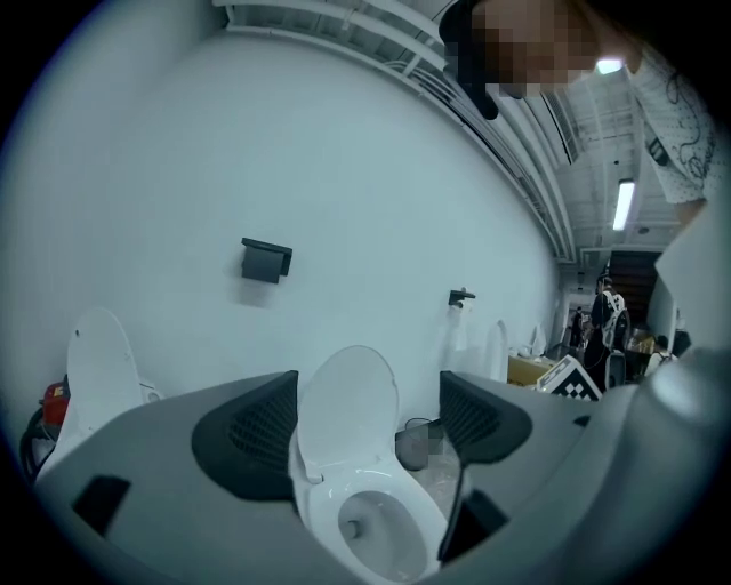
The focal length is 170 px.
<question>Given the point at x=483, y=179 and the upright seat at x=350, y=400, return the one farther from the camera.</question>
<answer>That's the point at x=483, y=179.</answer>
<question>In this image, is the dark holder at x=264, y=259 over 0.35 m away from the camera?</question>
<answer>Yes</answer>
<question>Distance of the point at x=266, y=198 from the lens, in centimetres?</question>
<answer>58.3 cm.</answer>
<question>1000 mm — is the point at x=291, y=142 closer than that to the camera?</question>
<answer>Yes</answer>
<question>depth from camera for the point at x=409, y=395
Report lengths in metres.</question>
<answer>Estimated at 0.984 m.</answer>
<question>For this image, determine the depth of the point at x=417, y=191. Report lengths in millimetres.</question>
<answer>Approximately 888 mm.</answer>
